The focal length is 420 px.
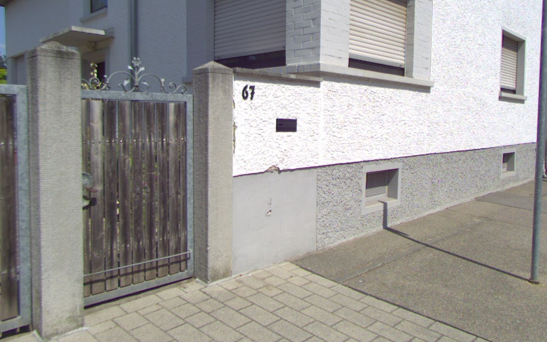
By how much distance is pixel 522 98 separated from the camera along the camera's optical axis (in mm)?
9351

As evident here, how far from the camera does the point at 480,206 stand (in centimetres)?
710

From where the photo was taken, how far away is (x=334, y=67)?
448 centimetres

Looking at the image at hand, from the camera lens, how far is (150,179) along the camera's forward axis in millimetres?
3422

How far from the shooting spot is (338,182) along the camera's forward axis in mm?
4808

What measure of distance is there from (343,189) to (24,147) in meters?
3.26

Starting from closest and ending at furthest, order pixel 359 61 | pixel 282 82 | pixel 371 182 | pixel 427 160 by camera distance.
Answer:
pixel 282 82 < pixel 359 61 < pixel 371 182 < pixel 427 160

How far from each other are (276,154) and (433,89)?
11.1 ft

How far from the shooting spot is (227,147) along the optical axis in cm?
363

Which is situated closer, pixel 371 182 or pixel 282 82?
pixel 282 82

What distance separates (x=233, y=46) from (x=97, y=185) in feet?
10.2

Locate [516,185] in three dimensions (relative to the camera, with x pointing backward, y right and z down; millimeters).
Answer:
(-9285, 5365, 299)

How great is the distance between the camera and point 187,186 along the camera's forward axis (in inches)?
143

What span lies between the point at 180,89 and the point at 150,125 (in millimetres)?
395

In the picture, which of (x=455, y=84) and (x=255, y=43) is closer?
(x=255, y=43)

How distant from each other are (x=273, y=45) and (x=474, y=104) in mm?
4241

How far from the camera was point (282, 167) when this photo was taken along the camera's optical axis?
4.15 meters

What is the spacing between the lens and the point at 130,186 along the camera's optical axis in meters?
3.30

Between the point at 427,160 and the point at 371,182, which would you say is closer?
the point at 371,182

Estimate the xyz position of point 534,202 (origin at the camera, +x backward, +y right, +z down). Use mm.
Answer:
(-7612, 4714, 543)

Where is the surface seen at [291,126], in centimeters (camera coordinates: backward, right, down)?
(-414, 18, -42)

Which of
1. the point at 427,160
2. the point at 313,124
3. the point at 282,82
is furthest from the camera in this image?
the point at 427,160

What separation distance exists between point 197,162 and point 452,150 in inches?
192
